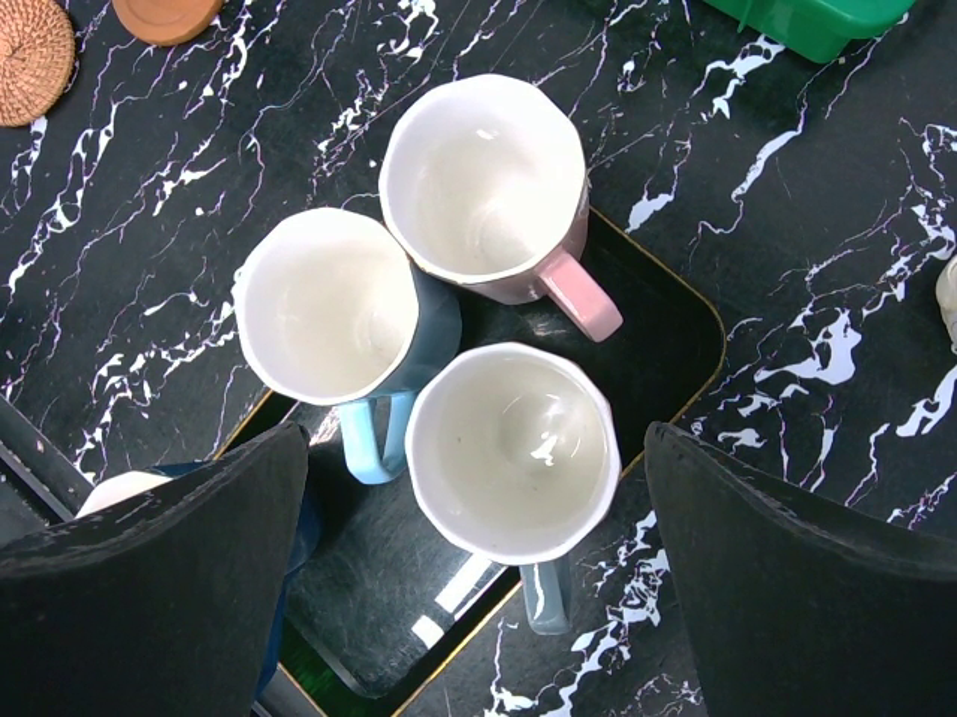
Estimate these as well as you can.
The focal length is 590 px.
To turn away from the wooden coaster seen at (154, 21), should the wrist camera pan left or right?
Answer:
Right
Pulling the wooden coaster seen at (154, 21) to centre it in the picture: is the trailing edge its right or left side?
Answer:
Left
